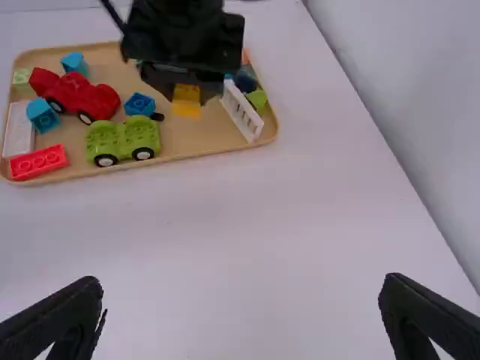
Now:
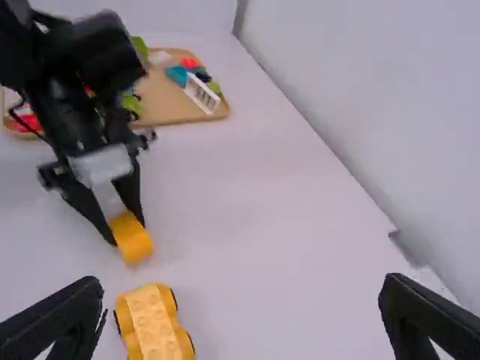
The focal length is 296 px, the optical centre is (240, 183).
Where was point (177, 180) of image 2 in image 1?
[194, 249]
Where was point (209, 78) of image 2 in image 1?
[254, 84]
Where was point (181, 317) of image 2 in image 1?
out of view
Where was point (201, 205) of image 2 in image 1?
[220, 292]
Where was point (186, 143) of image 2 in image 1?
[213, 187]
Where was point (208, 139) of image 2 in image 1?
[243, 180]
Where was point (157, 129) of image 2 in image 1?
[179, 165]
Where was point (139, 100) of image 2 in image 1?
[161, 120]
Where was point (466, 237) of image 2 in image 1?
out of view
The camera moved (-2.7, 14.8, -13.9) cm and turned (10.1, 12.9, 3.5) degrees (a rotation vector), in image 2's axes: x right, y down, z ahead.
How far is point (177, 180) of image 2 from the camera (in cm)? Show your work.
Same point in image 1: (194, 249)
Lens distortion: small
Corrected for the turn = (194, 249) rotated by (-10.1, -12.9, -3.5) degrees = (123, 319)
Shift in y = 319 - 180 = 139 px
Pixels from centre = 319 - 183 = 136 px
Depth = (focal length * move down - pixels from centre * move ahead) / shift = (296 * 14.8 - 136 * (-13.9)) / 139 = (4380.8 - (-1890.4)) / 139 = 6271.2 / 139 = 45.1 cm
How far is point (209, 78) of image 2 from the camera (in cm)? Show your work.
Same point in image 1: (254, 84)
Lens distortion: small
Corrected for the turn = (254, 84) rotated by (-10.1, -12.9, -3.5) degrees = (183, 140)
Shift in y = 140 - 78 = 62 px
Pixels from centre = 140 - 183 = -43 px
Depth = (focal length * move down - pixels from centre * move ahead) / shift = (296 * 14.8 - (-43) * (-13.9)) / 62 = (4380.8 - 597.7) / 62 = 3783.1 / 62 = 61.0 cm
